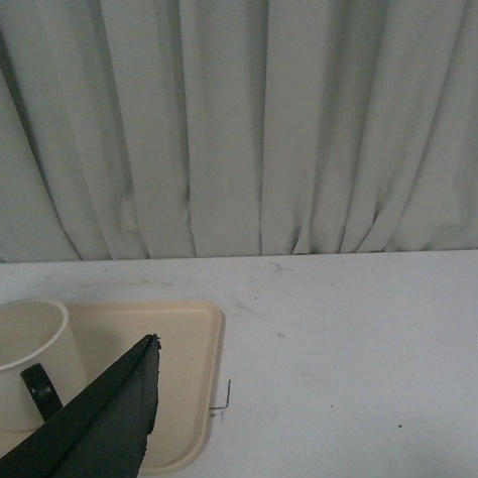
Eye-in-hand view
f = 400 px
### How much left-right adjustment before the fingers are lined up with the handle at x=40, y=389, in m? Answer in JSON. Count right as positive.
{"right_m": -0.195}

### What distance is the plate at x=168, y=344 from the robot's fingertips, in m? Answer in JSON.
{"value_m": 0.394}

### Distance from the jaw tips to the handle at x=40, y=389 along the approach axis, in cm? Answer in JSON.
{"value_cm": 14.1}

